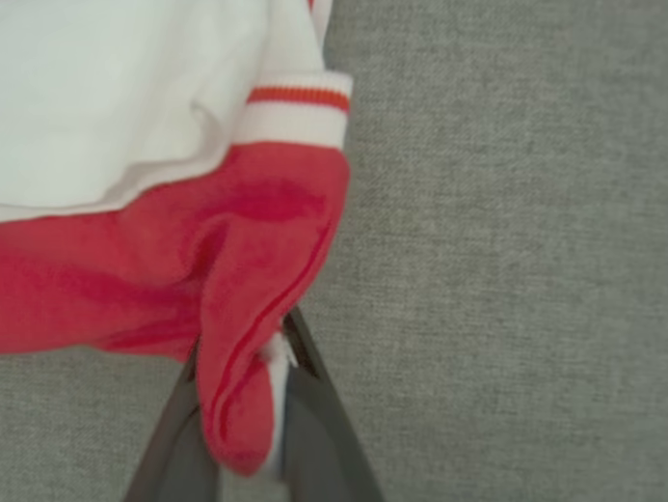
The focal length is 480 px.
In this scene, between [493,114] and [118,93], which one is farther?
[493,114]

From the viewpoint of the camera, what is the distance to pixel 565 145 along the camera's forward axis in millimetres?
130

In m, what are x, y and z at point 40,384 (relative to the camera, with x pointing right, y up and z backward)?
(-0.078, -0.036, -0.114)

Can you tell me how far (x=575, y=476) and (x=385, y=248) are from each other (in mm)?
74

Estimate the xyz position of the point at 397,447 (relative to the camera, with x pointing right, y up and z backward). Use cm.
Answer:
(1.6, -5.0, -12.5)

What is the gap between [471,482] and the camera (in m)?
0.127

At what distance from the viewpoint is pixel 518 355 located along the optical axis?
0.128m

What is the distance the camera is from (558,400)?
5.09 inches

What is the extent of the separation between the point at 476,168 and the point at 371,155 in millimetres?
26

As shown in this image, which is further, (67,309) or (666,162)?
(666,162)

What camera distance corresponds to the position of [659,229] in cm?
13.3

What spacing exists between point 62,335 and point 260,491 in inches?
2.56

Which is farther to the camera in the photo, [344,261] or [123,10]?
[344,261]

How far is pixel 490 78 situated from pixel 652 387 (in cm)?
8.6

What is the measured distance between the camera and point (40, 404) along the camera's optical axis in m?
0.114

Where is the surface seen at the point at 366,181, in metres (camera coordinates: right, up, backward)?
(0.008, 0.017, -0.124)

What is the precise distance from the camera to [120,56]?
0.091 meters

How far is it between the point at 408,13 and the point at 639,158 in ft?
0.220

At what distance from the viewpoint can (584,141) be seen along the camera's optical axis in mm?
131

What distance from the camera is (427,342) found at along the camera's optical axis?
0.411 feet

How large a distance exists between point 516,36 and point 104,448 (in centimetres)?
15.0
